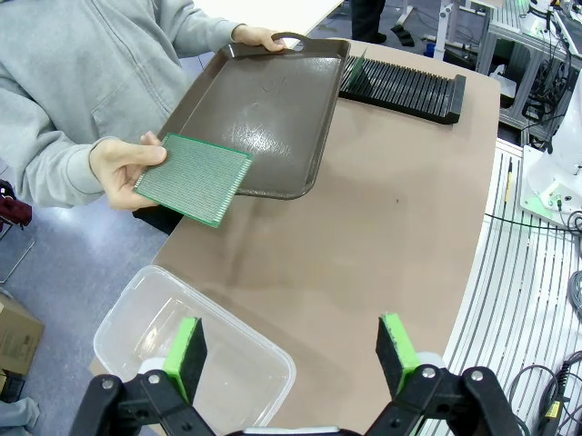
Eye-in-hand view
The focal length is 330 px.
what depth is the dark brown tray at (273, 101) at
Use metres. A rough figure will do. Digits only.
0.57
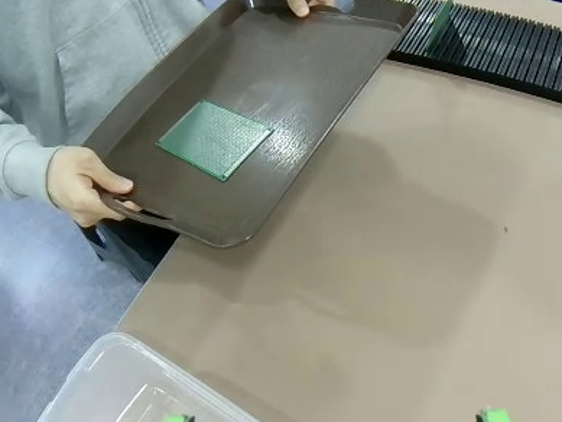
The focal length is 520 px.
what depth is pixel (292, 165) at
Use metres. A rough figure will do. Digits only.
0.54
